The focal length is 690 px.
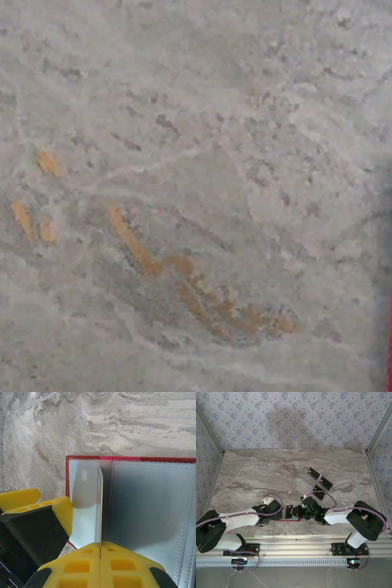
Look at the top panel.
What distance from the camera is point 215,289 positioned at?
104 mm

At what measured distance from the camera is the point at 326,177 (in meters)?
0.106

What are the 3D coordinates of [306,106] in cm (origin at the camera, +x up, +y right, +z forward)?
(1.4, 1.7, 10.8)

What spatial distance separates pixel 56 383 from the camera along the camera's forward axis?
0.101 meters

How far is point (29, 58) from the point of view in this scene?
10.8 cm

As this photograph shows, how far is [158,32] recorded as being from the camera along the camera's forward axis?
10.9 cm

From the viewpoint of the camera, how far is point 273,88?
0.108 m

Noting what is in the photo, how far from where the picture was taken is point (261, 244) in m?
0.105

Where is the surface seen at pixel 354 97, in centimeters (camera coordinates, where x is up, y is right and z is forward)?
(1.5, 2.4, 10.8)

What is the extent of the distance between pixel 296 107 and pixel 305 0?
17 millimetres

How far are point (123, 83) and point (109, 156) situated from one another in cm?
1.2

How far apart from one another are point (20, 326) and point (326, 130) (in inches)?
2.19

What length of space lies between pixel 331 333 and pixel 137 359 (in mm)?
30

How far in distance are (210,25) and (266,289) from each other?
0.138 feet

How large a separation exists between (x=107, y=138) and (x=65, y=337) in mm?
31

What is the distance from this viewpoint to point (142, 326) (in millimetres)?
103

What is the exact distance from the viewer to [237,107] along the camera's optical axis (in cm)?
10.8

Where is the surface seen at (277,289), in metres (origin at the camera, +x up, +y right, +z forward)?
(-0.014, 0.012, 0.104)
